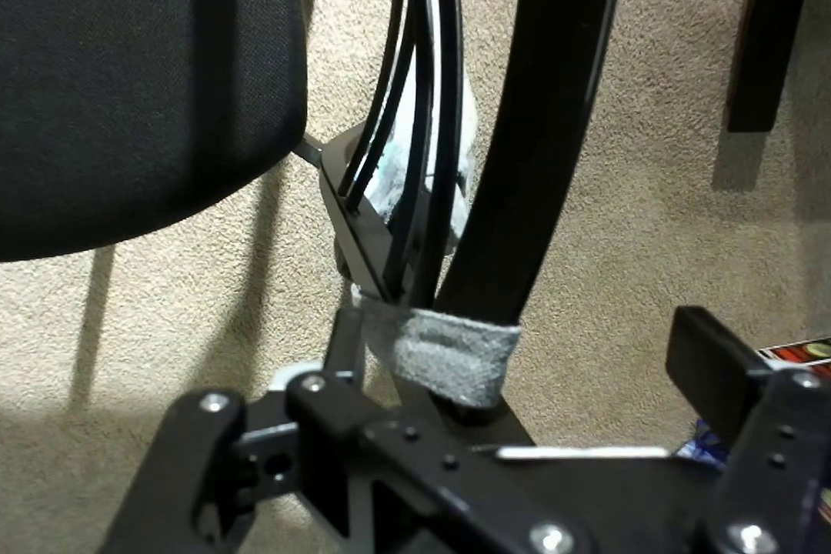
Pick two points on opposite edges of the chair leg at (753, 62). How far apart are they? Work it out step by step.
Actual size ≈ 8.9 cm
Edges: (734, 58), (786, 70)
Size in the image = √((786 − 734)² + (70 − 58)²) = 53 px
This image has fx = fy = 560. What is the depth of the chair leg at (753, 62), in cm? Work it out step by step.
Distance = focal length × actual size / size in the image = 560 × 8.9 / 53 = 94.0 cm
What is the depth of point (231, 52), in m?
0.506
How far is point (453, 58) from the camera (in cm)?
23.1
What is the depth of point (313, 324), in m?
1.120
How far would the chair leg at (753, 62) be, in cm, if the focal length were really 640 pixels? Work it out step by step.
Distance = focal length × actual size / size in the image = 640 × 8.9 / 53 = 107.5 cm
